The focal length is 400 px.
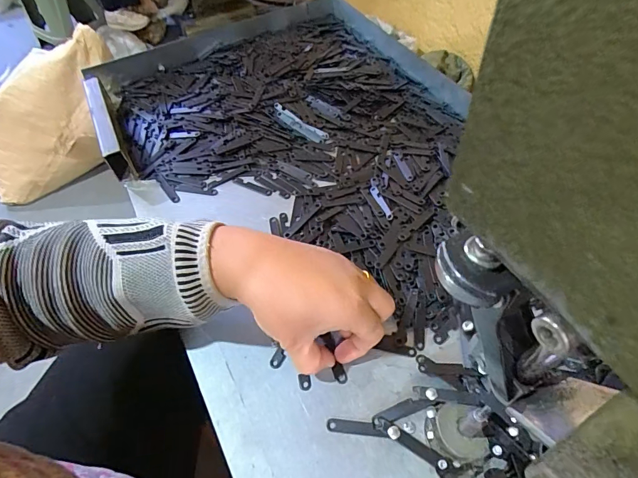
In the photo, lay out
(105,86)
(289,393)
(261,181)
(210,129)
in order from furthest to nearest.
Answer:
(105,86) → (210,129) → (261,181) → (289,393)

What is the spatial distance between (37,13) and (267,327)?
266.4cm

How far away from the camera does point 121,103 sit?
0.551 meters

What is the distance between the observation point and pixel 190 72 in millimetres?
577

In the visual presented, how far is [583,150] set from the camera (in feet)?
0.209

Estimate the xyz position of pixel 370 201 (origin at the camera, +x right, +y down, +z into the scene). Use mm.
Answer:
(54, -39, 412)

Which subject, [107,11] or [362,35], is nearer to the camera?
[362,35]

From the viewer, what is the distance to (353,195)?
1.378 feet

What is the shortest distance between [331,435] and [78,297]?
8.08 inches

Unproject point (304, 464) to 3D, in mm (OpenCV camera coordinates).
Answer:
(-9, 158, 285)

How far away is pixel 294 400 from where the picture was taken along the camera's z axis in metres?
0.309

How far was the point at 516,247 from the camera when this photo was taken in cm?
9.0

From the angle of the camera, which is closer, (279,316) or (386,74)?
(279,316)

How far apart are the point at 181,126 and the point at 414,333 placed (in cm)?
37.7

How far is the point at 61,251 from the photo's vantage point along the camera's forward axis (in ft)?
0.947

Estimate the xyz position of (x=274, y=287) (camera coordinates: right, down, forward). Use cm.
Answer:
(-2.9, 3.1, 26.4)

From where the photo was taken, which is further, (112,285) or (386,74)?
(386,74)

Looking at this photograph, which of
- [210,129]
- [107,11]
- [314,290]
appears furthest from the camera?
[107,11]

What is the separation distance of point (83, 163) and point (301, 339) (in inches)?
61.99

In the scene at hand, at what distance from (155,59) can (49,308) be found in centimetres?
43.4

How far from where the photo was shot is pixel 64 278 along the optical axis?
287mm

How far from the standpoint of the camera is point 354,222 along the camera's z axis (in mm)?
391

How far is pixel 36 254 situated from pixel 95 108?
0.861 ft
